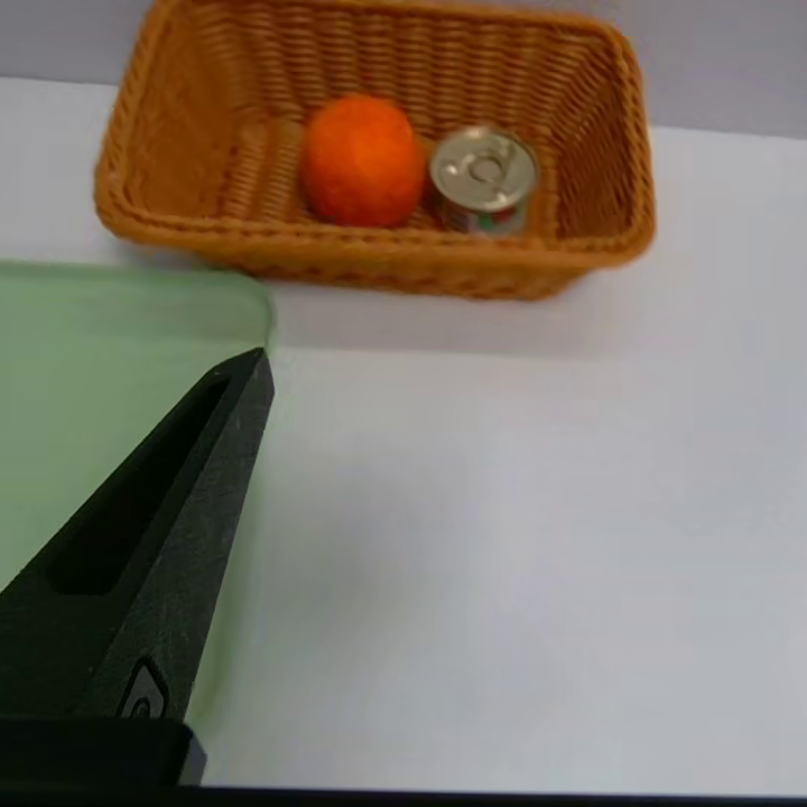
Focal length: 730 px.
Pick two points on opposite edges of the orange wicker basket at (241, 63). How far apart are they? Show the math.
True span ≈ 29.3 cm
Edges: (110, 123), (649, 164)
Span in the image = √((649 − 110)² + (164 − 123)²) = 541 px
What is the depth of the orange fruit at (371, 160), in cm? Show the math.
True span ≈ 7.1 cm
Edges: (302, 160), (424, 160)
Span in the image = 424 − 302 = 122 px
Depth = focal length × true span ÷ span in the image = 730 × 7.1 ÷ 122 = 42.5 cm
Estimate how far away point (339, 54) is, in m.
0.473
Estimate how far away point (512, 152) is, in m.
0.460
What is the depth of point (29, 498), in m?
0.382
